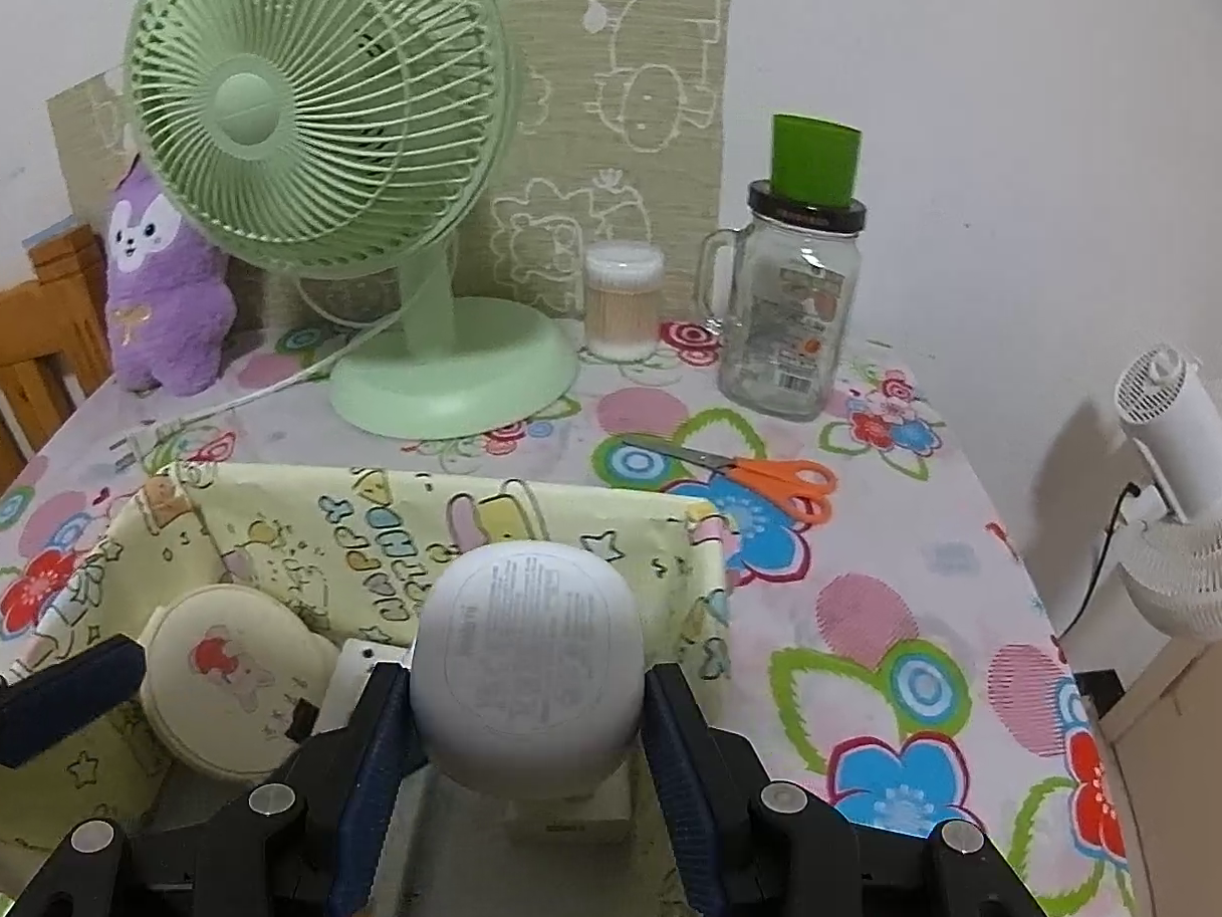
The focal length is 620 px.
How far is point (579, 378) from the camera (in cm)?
41.0
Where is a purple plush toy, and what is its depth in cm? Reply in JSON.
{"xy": [171, 309], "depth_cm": 39.6}
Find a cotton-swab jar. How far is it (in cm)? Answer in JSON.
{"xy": [623, 269], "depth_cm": 38.2}
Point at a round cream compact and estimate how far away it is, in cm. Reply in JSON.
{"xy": [232, 663], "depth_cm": 20.1}
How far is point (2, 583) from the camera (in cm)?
29.5
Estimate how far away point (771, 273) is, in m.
0.32
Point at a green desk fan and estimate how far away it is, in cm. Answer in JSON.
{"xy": [321, 83], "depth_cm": 19.4}
